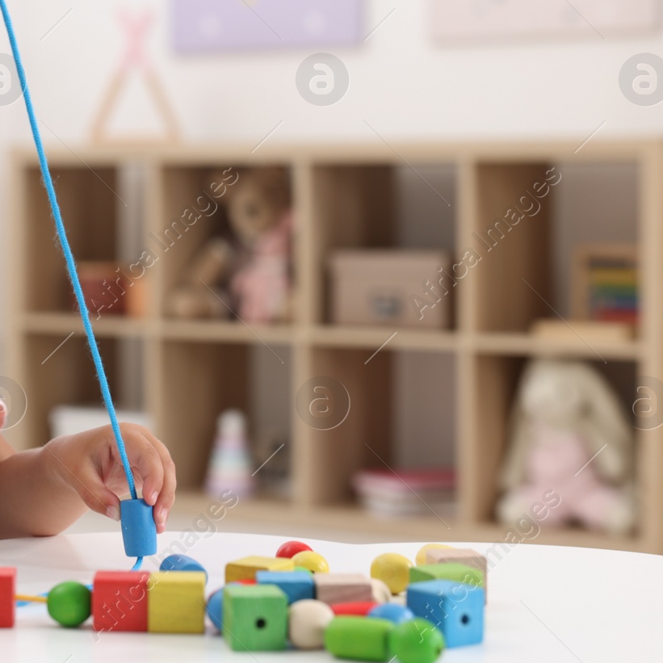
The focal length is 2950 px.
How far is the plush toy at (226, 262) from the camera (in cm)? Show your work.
Edge pixels: (228, 168), (228, 317)
Actual size ≈ 25.0 cm
Size in the image = 317 - 168 = 149 px
Distance = focal length · actual size / size in the image = 2950 · 25.0 / 149 = 495.0 cm
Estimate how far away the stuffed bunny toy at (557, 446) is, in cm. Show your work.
Edge pixels: (561, 360), (561, 526)
Actual size ≈ 25.7 cm
Size in the image = 526 - 360 = 166 px
Distance = focal length · actual size / size in the image = 2950 · 25.7 / 166 = 456.7 cm
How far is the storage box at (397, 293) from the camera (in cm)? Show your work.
Edge pixels: (330, 285), (450, 288)
Actual size ≈ 19.4 cm
Size in the image = √((450 - 330)² + (288 - 285)²) = 120 px
Distance = focal length · actual size / size in the image = 2950 · 19.4 / 120 = 476.9 cm
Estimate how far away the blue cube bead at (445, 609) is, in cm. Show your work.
Edge pixels: (406, 604), (484, 604)
Actual size ≈ 5.8 cm
Size in the image = 484 - 406 = 78 px
Distance = focal length · actual size / size in the image = 2950 · 5.8 / 78 = 219.4 cm
